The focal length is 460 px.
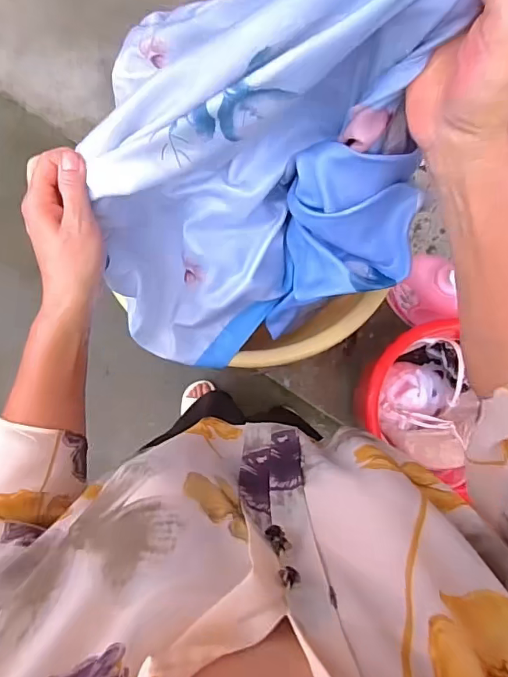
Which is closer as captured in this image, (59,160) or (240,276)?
(59,160)

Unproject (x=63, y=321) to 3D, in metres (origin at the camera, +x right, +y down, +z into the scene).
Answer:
(-0.158, -0.015, 0.368)

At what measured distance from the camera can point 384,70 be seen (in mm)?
272

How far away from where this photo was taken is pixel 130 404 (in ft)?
4.699

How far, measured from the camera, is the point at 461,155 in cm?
25.7

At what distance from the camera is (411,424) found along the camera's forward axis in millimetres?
897

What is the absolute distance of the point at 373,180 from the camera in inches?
14.12

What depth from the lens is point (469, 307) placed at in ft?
1.108

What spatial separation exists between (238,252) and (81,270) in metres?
0.166

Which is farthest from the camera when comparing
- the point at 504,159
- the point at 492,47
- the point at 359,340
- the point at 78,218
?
the point at 359,340

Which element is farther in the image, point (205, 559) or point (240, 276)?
point (240, 276)

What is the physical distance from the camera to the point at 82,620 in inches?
8.63

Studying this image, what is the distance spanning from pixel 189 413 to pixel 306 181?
1.024 m

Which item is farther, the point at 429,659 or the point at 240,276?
the point at 240,276

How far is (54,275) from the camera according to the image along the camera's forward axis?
1.177 ft

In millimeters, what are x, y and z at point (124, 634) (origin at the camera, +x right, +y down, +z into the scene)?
(-59, 132, 217)

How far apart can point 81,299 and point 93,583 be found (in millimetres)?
216

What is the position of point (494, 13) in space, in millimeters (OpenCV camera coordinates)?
(107, -146, 203)

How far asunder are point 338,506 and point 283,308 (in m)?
0.254

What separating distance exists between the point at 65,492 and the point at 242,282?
0.836ft

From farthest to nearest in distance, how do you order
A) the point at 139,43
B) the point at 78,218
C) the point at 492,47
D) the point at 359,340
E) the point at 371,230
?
the point at 359,340 → the point at 139,43 → the point at 371,230 → the point at 78,218 → the point at 492,47

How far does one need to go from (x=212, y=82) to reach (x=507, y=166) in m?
0.181

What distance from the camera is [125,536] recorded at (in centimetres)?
26.5
